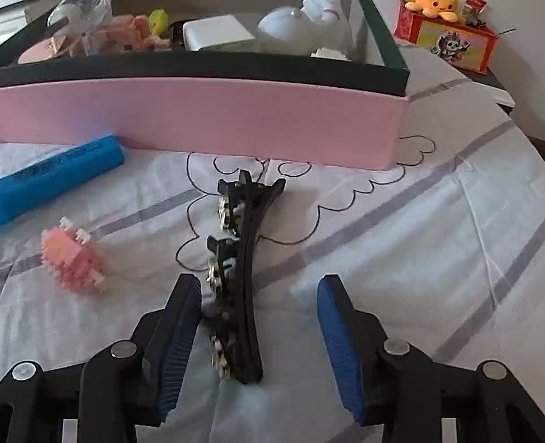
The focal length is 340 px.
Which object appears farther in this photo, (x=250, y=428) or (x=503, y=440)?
(x=250, y=428)

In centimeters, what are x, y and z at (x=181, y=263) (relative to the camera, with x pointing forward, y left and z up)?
(13.6, 3.6, -1.7)

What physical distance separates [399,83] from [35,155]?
0.687 ft

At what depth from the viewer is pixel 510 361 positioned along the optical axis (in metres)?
0.106

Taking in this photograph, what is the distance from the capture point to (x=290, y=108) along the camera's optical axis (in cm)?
15.3

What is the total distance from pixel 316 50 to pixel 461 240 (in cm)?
15.4

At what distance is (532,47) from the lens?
980 millimetres

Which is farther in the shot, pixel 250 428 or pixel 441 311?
pixel 441 311

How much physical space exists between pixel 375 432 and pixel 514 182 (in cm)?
16.2

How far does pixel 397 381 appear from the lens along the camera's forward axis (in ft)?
0.212

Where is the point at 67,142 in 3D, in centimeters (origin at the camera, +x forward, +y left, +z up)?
(18.1, 12.5, 4.7)

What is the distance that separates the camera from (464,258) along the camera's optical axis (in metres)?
0.138

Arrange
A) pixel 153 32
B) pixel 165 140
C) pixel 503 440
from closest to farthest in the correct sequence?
pixel 503 440 → pixel 165 140 → pixel 153 32

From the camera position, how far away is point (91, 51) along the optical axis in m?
0.175

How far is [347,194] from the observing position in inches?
6.33

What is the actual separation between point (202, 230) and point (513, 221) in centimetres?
15.8

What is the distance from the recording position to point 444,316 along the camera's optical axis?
12.1cm

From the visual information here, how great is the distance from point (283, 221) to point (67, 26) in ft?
0.618

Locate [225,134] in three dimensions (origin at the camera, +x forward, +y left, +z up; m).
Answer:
(0.168, 0.023, 0.043)

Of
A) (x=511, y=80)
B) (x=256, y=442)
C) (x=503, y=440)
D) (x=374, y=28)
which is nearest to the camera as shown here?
(x=503, y=440)

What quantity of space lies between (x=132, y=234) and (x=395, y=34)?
1.266 metres

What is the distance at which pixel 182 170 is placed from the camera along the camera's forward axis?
0.170m

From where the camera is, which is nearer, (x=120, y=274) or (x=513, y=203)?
(x=120, y=274)
